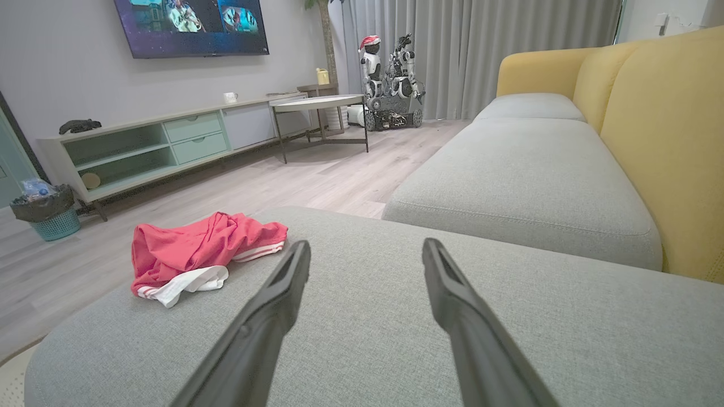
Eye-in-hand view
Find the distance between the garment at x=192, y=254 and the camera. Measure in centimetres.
40.2 cm.

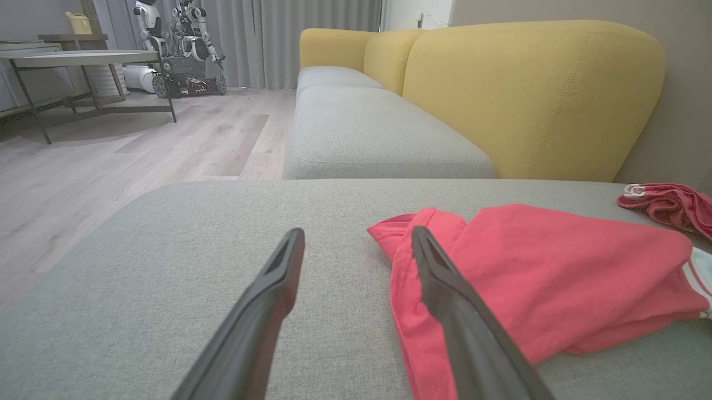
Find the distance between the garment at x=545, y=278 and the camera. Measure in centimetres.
22.0 cm.

